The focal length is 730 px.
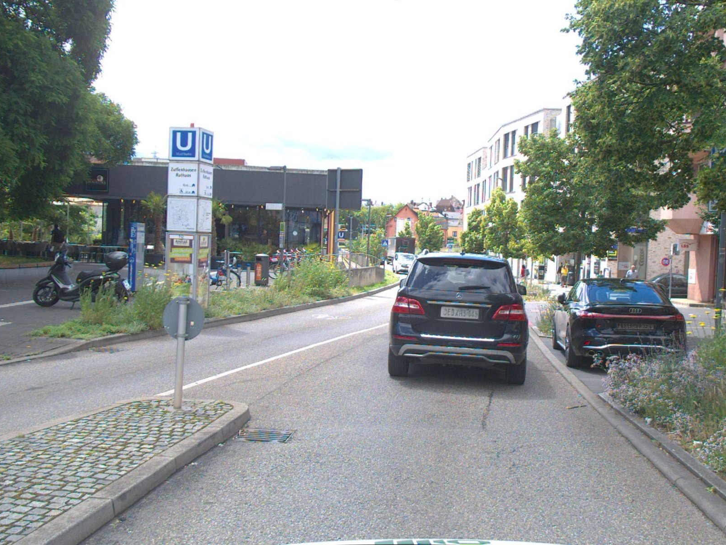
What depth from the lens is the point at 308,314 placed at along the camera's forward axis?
2055 centimetres

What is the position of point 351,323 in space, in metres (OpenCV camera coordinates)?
(-0.29, 1.23, 18.56)

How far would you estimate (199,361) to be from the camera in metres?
11.1

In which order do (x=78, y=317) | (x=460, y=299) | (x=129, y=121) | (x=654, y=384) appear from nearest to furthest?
(x=654, y=384), (x=460, y=299), (x=78, y=317), (x=129, y=121)

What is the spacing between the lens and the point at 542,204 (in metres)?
19.4

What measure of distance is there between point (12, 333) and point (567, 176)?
40.5 ft

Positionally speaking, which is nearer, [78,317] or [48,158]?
[78,317]

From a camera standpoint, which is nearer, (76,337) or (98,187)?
(76,337)

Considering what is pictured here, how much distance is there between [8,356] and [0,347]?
2.73ft

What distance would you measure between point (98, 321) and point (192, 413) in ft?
24.7

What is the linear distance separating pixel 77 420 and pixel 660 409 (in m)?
5.48

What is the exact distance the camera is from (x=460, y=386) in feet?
31.1

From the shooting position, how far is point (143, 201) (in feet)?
126

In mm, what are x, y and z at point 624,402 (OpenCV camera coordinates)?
(2862, 1357, 7915)

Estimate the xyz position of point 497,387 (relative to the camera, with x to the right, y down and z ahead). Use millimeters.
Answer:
(1758, 1436, 9554)

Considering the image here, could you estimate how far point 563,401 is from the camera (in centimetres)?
875

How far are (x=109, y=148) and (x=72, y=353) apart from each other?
762 inches

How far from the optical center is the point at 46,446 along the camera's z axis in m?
5.68

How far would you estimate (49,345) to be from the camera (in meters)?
11.6

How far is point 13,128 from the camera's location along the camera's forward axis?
1811cm

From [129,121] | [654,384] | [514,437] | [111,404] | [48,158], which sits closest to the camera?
[514,437]

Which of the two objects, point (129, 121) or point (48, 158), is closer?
point (48, 158)

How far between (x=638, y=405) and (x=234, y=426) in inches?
163
